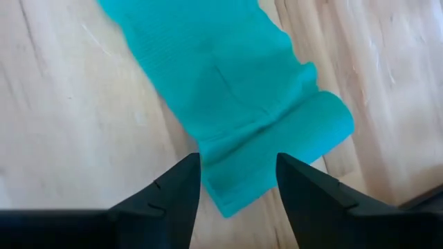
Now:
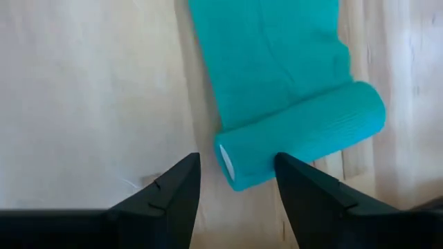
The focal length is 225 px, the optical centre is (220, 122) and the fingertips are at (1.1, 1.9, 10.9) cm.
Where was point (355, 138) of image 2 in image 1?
[332, 143]
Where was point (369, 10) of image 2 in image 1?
[325, 22]
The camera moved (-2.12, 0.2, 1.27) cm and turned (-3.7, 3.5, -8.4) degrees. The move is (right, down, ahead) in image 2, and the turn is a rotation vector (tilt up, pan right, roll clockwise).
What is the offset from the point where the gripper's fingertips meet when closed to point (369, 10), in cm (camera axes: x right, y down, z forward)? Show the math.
In image 1: (325, 22)
Lens distortion: small
With the camera's turn undone = (325, 22) rotated by (3.7, -3.5, 8.4) degrees = (326, 23)
Disparity in x = 326 - 369 = -43 px
Pixels from centre = 326 - 220 = 106 px
Depth = (focal length * move right - pixels from centre * move ahead) / disparity = (225 * (-2.12) - 106 * 1.27) / (-43) = (-477 - 134.62) / (-43) = -611.62 / (-43) = 14.2 cm
Right of the camera ~ 9.6 cm
Down from the camera ~ -7.2 cm
Offset = (right, down, depth) - fingertips = (9.6, -7.2, 14.2) - (1.1, 1.9, 10.9) = (8.5, -9.1, 3.3) cm
Would closing now pinch that exact spot? no
